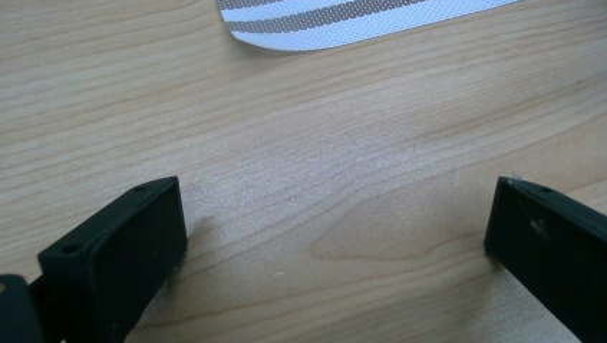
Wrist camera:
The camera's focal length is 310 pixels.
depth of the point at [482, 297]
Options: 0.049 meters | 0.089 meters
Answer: 0.089 meters
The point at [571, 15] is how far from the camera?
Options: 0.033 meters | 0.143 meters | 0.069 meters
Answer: 0.143 meters
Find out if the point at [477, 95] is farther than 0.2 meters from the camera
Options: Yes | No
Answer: No
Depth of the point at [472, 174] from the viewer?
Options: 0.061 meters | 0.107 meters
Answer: 0.107 meters
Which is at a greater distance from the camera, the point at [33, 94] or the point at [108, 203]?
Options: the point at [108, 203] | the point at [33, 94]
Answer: the point at [33, 94]
